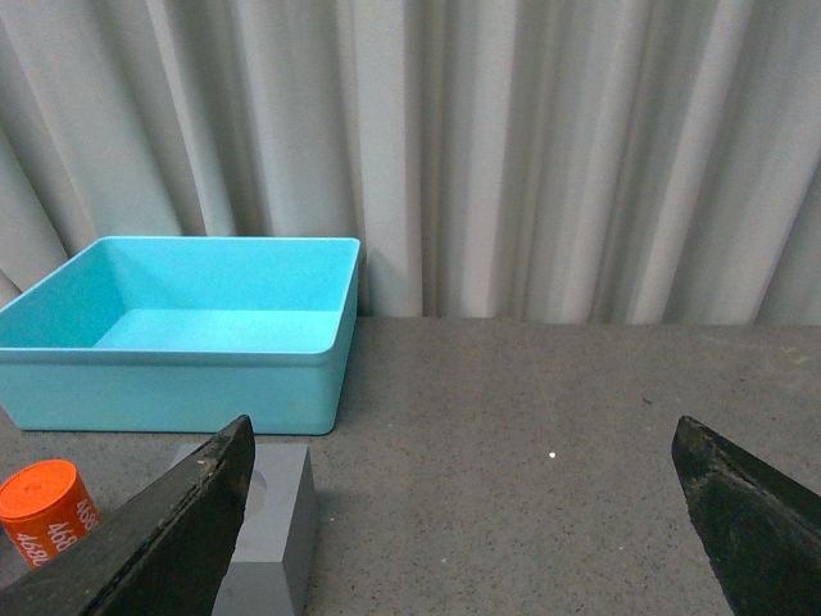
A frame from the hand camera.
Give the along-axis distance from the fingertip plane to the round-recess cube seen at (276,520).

0.122 meters

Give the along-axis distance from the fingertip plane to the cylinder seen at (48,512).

0.128 meters

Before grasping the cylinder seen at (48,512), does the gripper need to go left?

yes

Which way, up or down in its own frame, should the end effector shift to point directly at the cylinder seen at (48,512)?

down

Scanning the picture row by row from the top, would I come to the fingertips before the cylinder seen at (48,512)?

yes

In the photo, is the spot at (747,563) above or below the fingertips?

below

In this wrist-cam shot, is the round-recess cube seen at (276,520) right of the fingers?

no

